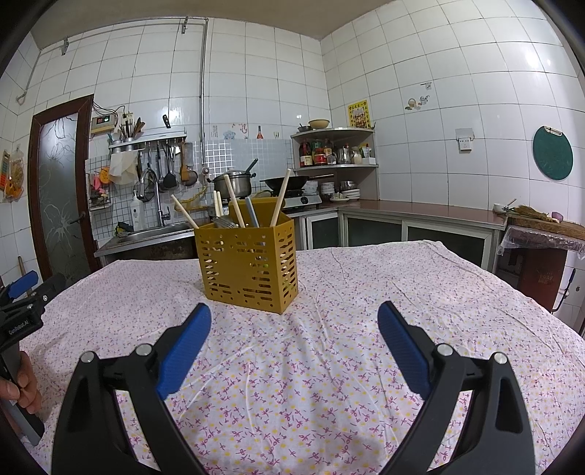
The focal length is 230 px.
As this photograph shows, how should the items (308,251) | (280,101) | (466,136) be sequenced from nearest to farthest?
(308,251), (466,136), (280,101)

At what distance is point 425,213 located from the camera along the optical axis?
1062mm

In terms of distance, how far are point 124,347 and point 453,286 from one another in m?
0.538

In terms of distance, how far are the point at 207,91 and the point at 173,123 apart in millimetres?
402

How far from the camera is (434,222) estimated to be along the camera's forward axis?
973 millimetres

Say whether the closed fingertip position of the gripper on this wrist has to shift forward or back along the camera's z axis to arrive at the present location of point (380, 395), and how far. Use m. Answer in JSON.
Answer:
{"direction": "forward", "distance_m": 0.031}

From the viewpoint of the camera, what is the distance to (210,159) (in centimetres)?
158.2

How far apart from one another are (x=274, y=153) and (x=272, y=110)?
0.422 meters

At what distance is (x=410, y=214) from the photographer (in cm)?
109.6

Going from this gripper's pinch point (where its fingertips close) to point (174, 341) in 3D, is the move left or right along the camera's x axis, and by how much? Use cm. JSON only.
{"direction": "left", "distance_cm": 5.0}

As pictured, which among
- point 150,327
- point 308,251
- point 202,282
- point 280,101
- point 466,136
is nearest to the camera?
point 150,327

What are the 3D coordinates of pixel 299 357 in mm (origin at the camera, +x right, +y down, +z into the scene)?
(7, 133, 230)

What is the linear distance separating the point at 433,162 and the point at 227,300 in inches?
67.44

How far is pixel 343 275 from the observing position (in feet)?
1.439

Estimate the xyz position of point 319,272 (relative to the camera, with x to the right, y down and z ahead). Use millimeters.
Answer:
(55, 67, 463)

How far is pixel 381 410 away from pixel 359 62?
8.115 ft

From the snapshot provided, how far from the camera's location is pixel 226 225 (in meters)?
0.402

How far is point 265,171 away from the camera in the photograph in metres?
1.871

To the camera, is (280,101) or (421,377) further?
(280,101)

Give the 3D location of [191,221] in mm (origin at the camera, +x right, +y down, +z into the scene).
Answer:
(-168, -30, 348)

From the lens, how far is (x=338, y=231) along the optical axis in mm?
1612

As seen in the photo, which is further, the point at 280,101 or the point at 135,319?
the point at 280,101

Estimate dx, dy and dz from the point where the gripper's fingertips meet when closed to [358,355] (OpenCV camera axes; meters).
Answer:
(0.072, 0.092, 0.091)

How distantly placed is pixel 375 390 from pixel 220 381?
156 millimetres

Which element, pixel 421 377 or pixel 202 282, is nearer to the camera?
pixel 421 377

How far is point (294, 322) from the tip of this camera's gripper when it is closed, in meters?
0.185

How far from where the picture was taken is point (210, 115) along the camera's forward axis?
1516 millimetres
